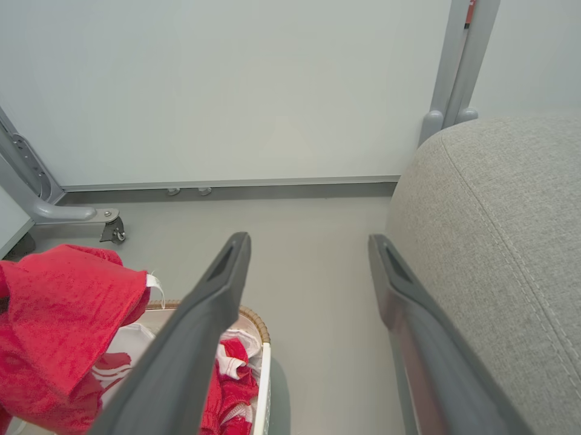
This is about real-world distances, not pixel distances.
How far are the point at (414,67) and the point at (519,311) from each other? -> About 19.9 inches
Judge whether the point at (572,92) lies more than 15 inches away from the camera. Write 1 for yes and 0 for no. -> 1
How much distance lies between the point at (572,92) and the point at (359,418), point to point? -> About 28.4 inches
What is the depth value of the point at (519,311)? -> About 7.6 inches
I need to know which of the point at (531,357) and the point at (414,67) is farther from the camera. -> The point at (414,67)
I'd like the distance from the camera to the point at (419,246). -> About 12.5 inches
What is the distance between the camera and the point at (403,220)? -> About 14.5 inches
Estimate, in the real 3D scene, the distance from the point at (419,246) to the point at (531,357). -> About 6.0 inches
